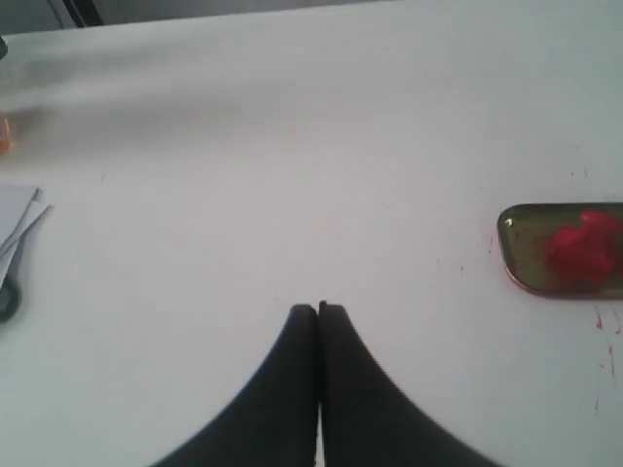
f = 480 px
the surface at (424, 80) depth beyond the surface at (390, 157):
7.2cm
the surface at (485, 35) camera distance:
58.2cm
camera depth of the surface at (575, 20):
58.6cm
the surface at (101, 312) z distance from camera:
38.2cm
range the surface at (101, 312) to the surface at (18, 131):
28.4cm
